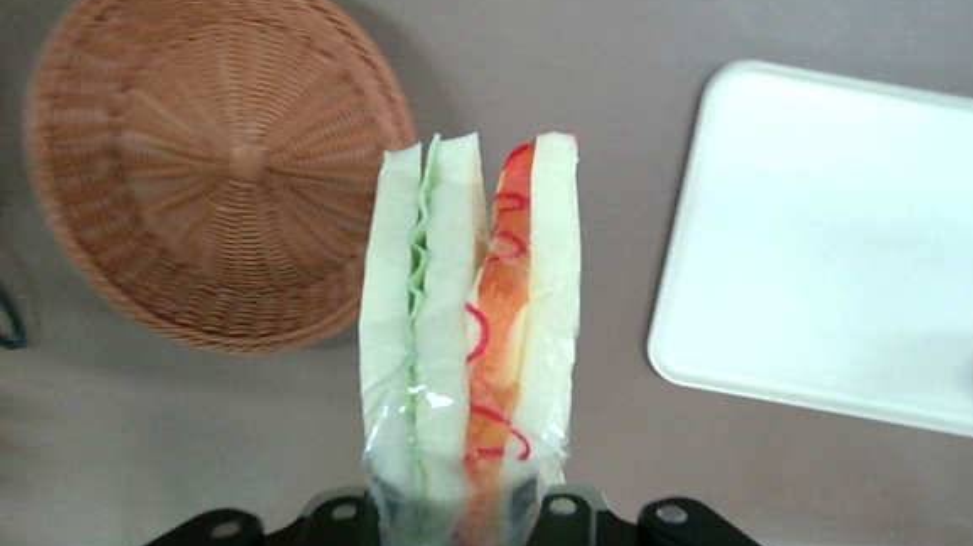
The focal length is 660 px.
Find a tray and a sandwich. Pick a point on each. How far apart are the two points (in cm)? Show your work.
Tray: at (877, 258), depth: about 52.0 cm
Sandwich: at (473, 331), depth: about 13.3 cm
Offset in the image plane: about 28.1 cm
Depth offset = 52.0 - 13.3 = 38.7 cm
Total distance = sqrt(offset in the image plane^2 + depth offset^2) = sqrt(28.1^2 + 38.7^2) = 47.8 cm
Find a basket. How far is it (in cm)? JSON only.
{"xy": [203, 149], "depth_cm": 51.7}
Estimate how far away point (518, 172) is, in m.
0.157
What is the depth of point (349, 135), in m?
0.509
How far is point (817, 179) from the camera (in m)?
0.507
